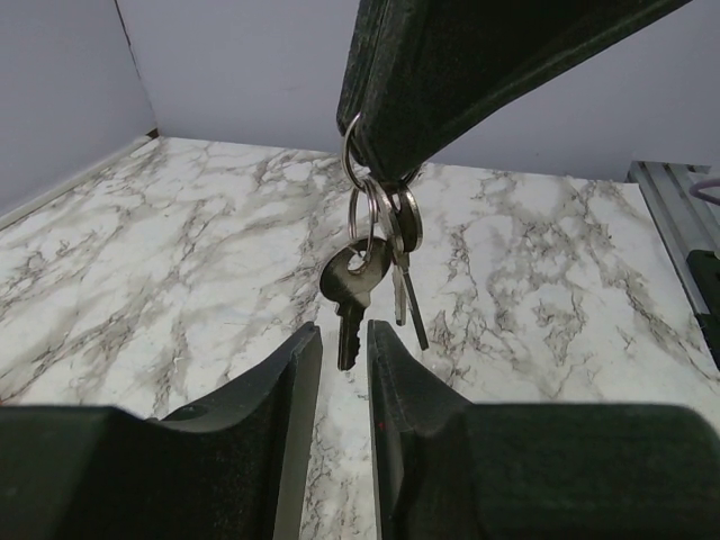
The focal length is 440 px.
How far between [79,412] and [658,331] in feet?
1.37

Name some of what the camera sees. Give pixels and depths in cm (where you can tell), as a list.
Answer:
- key ring [345,163]
- keys [357,281]: 10.7 cm

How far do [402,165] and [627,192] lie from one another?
0.56 metres

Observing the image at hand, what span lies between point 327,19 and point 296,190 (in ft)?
0.77

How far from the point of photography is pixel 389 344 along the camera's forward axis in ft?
0.38

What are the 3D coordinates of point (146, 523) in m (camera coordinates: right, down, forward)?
(-0.020, 0.023, 0.040)

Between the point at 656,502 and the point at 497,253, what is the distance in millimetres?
433

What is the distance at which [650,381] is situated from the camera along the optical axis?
0.32m

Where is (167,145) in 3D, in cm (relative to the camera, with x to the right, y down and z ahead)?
(-30.5, -20.1, 67.7)

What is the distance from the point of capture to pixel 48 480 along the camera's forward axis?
30mm

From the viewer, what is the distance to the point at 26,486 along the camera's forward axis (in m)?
0.03

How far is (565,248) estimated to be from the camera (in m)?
0.45

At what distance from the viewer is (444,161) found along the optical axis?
0.65 meters

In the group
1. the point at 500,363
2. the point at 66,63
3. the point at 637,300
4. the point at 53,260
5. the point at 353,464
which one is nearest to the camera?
the point at 353,464

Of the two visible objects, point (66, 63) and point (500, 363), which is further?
point (66, 63)

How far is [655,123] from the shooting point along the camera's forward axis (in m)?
0.55

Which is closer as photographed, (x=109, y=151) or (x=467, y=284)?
(x=467, y=284)

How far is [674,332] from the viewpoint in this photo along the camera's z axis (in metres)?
0.36
